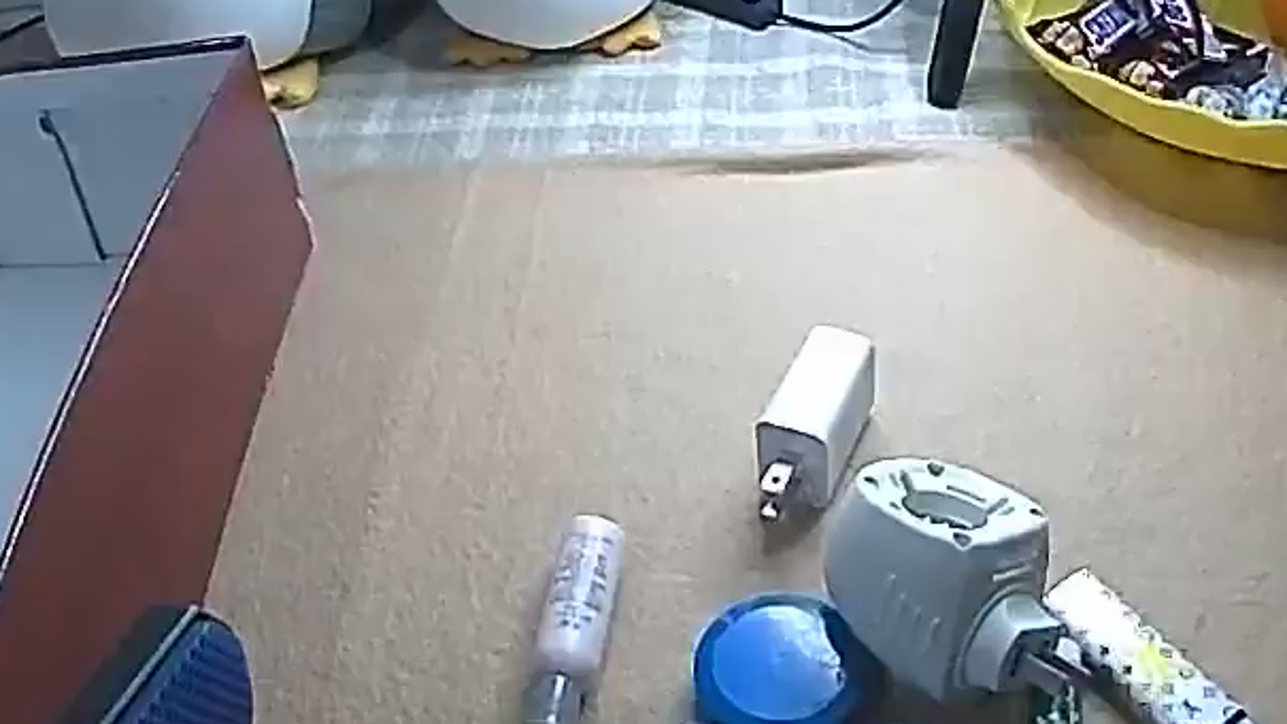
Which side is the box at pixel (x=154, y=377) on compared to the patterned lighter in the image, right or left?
left
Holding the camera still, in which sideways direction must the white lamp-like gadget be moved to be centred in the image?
left
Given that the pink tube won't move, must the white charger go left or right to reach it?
left
